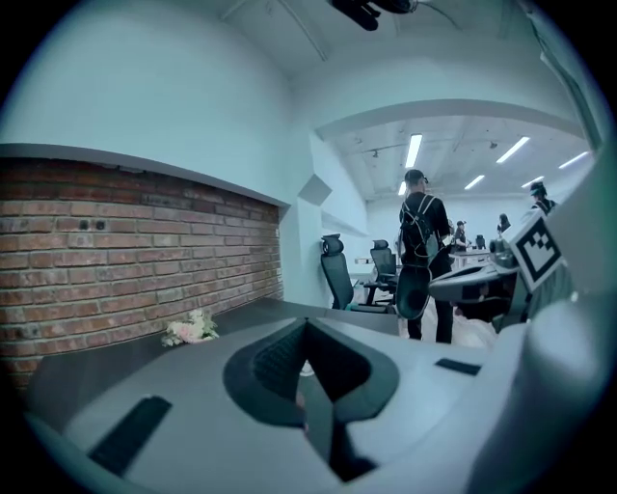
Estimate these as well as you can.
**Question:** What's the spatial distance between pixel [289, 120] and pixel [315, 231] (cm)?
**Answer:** That's roughly 110.0 centimeters.

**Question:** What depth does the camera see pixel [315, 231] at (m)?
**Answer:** About 1.272 meters.

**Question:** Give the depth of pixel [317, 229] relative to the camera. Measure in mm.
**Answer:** Around 1319 millimeters.

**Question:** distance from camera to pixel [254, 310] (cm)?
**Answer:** Approximately 72.2 centimeters.

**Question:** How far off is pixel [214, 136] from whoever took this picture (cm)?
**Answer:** I'd estimate 52.8 centimeters.

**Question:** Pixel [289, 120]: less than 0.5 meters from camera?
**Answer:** No.

